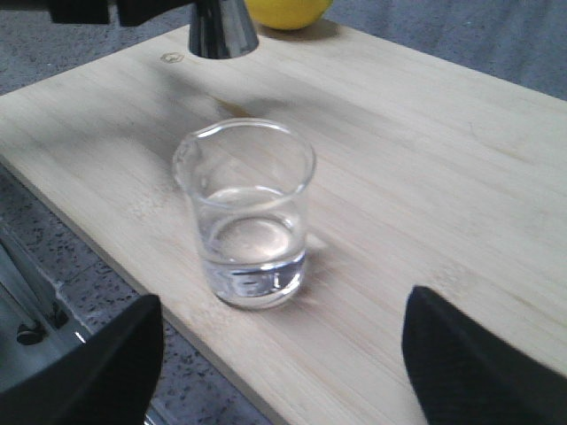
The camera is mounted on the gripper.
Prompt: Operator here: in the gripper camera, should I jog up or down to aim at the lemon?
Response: In my own camera frame, to point at the lemon I have to go up.

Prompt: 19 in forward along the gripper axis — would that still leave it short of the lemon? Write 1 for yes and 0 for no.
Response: 0

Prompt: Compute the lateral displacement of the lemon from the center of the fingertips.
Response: The TCP must translate sideways to align with the lemon, by 0.2 in left.

